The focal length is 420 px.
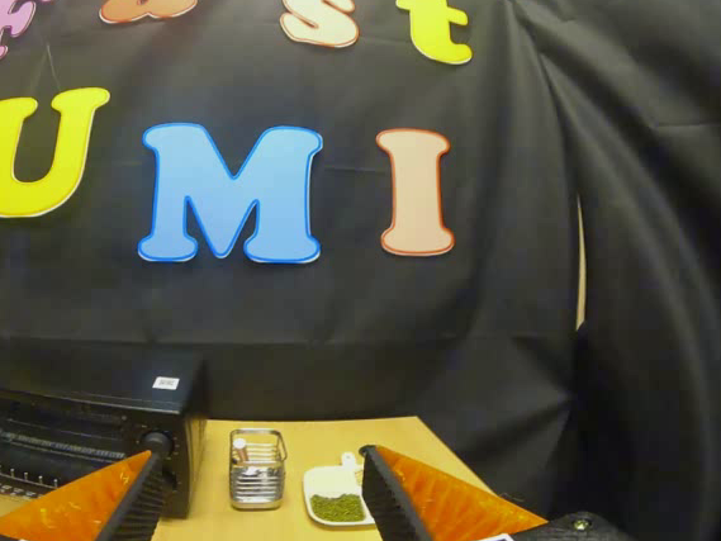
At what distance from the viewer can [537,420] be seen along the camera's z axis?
877 mm

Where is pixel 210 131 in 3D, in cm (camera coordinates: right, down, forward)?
(-27.4, -31.1, 70.3)

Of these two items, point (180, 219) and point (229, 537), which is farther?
point (180, 219)

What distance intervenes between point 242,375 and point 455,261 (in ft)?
1.68

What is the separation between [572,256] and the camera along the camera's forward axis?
0.93 metres

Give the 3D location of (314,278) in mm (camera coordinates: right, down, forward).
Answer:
(-86, 16, 769)

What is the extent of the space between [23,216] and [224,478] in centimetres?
67.6

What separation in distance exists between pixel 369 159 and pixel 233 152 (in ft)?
0.89

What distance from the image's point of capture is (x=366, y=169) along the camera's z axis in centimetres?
79.8

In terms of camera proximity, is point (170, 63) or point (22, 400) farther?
point (170, 63)

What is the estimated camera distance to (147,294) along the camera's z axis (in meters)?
0.67

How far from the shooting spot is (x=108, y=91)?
2.082 feet

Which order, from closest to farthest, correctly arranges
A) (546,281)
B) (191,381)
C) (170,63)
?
(191,381) → (170,63) → (546,281)

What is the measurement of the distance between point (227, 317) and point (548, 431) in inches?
33.05

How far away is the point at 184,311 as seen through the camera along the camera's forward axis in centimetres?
69.6

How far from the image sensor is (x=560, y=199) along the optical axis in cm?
92.3

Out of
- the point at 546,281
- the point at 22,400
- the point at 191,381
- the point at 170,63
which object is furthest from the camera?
the point at 546,281

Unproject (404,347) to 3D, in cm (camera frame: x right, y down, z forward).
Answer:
(9.6, 17.8, 82.4)

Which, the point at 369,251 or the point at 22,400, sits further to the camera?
the point at 369,251

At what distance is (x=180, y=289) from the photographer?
69.3 cm

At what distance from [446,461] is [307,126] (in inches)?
29.22

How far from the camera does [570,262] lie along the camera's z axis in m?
0.92

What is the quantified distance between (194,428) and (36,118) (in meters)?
0.76
